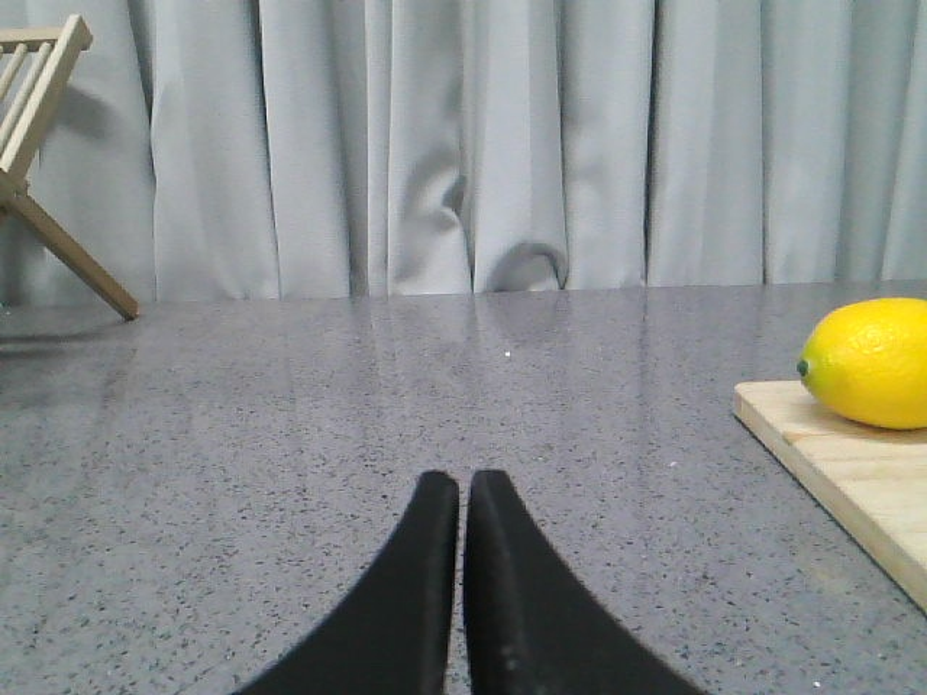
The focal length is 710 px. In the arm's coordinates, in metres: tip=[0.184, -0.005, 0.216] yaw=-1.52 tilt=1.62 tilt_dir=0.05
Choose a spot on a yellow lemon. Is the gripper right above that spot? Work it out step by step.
Yellow lemon: pixel (863, 355)
Going straight down, the gripper lands: below the picture
Error right in the picture ≈ 0.190 m
Error up in the picture ≈ 0.210 m
Picture right, in the arm's axes = (cos(yaw), sin(yaw)) = (cos(-1.52), sin(-1.52)) = (0.051, -0.999)
Picture up, in the arm's axes = (-sin(yaw), cos(yaw)) = (0.999, 0.051)
Move = error right * picture right + error up * picture up = 0.190 * (0.051, -0.999) + 0.210 * (0.999, 0.051) = (0.219, -0.179) m
Target = tip + move = (0.184, -0.005) + (0.219, -0.179) = (0.403, -0.184) m
Distance to move = sqrt(0.219^2 + (-0.179)^2) = 0.283 m
Lined up (within 0.02 m)? 0.283 >= 0.02, so no
